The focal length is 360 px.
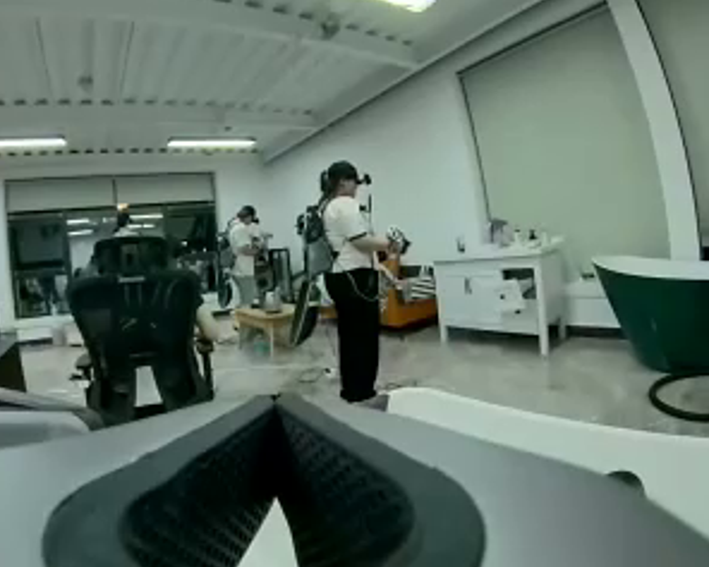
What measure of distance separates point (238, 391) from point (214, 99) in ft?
10.837

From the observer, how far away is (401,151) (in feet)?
13.457

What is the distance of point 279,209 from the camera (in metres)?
5.107

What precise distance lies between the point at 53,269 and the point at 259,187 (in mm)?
3358

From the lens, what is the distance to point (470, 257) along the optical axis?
120.89 inches

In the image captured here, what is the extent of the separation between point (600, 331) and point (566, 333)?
11.18 inches

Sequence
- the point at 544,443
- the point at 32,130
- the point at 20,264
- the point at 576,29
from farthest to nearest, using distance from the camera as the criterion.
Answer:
the point at 20,264, the point at 32,130, the point at 576,29, the point at 544,443

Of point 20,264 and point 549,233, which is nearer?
point 549,233

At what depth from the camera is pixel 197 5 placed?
1.906 m

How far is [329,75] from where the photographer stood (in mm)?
3709

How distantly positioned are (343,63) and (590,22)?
2.415 metres

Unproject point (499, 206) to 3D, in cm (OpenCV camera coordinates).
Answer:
(141.1, -69.9, 343.3)

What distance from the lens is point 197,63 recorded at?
2.839m

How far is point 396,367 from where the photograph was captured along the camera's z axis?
9.633 feet

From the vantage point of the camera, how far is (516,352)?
2.893 m

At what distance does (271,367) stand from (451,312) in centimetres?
168.6

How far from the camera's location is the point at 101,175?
4308 millimetres

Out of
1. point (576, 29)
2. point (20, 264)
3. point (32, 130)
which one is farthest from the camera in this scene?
point (20, 264)

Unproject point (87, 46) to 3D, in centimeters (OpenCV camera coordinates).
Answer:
(-216.2, -192.2, 206.6)

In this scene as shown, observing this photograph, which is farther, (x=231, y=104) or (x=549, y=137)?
(x=231, y=104)

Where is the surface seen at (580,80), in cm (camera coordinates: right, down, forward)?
(195.4, -157.6, 257.0)

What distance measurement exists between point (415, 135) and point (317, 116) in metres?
1.605

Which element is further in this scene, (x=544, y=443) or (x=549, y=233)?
(x=549, y=233)
